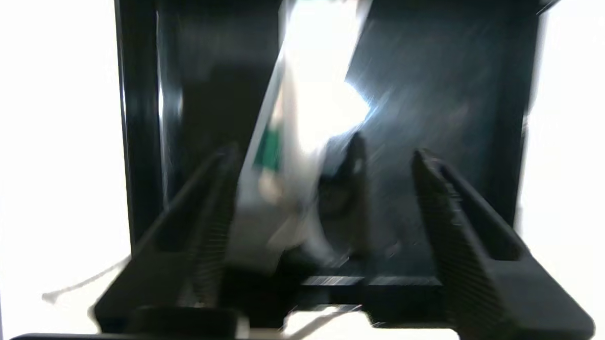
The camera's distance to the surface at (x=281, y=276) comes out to 8.5 inches.
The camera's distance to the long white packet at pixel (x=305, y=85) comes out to 7.6 inches.
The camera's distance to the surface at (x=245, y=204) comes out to 8.1 inches.
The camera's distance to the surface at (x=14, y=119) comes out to 7.9 inches.
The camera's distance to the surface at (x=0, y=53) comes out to 7.8 inches.
